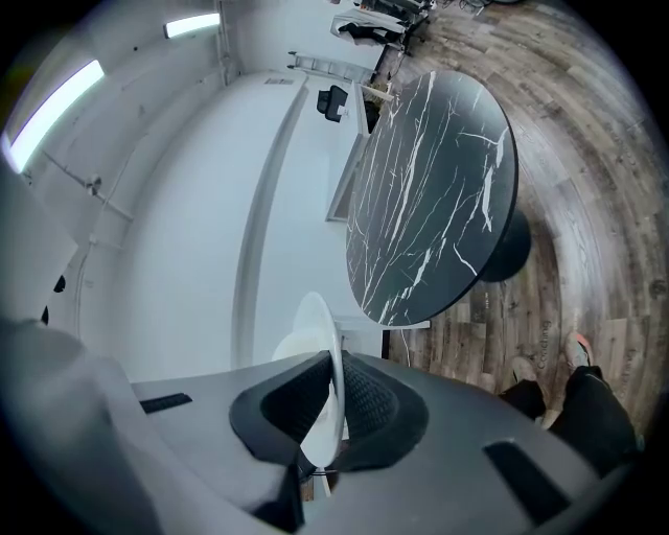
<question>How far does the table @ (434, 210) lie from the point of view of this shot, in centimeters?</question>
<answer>25.8</answer>
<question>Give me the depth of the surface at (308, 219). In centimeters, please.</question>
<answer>154.0</answer>
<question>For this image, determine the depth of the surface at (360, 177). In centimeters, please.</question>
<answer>69.4</answer>
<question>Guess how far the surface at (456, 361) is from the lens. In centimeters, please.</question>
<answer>75.0</answer>
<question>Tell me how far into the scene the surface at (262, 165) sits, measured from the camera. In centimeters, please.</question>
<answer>142.6</answer>
